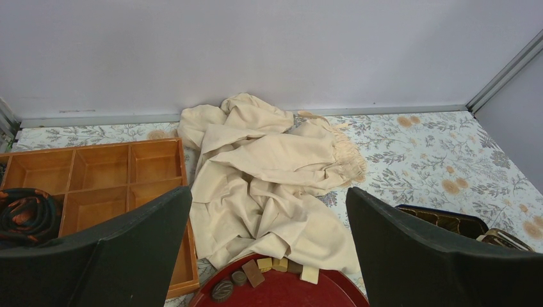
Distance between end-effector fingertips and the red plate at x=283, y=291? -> About 32.6 centimetres
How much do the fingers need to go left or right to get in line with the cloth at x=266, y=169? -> Left by 0.9 centimetres
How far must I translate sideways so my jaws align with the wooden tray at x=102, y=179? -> Left by 29.5 centimetres
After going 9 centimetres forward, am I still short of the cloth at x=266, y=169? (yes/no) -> Yes
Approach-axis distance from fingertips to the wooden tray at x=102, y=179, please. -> About 19.3 centimetres
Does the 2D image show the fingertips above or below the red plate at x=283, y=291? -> Above
